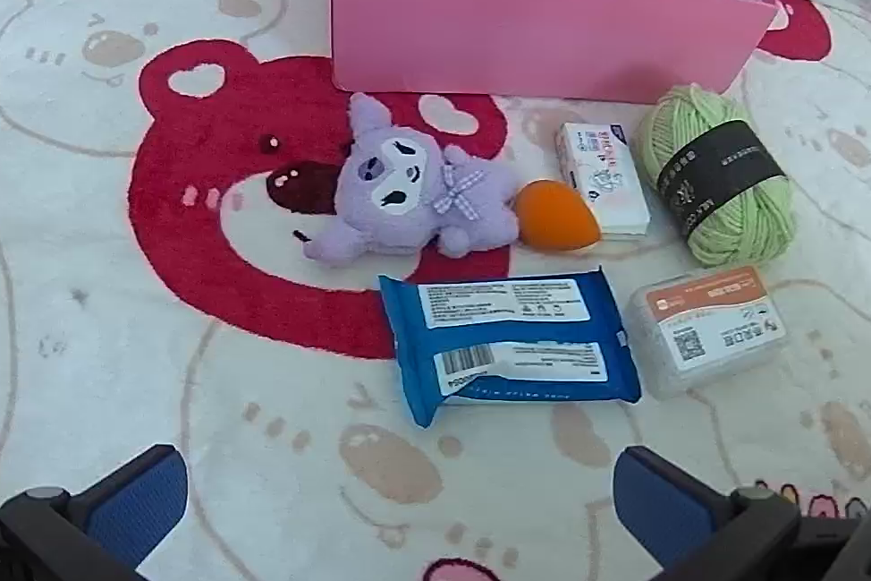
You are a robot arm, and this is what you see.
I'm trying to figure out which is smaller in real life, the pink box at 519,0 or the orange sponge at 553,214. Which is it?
The orange sponge.
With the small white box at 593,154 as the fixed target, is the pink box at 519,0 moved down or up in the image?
Down.
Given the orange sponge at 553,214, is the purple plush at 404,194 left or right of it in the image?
Left.
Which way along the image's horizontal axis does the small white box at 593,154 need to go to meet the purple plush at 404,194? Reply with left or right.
Left.
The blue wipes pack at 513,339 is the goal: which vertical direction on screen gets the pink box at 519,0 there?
Down.
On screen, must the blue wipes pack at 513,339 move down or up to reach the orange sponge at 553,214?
Up.
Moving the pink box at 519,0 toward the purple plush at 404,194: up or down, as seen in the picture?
Down.
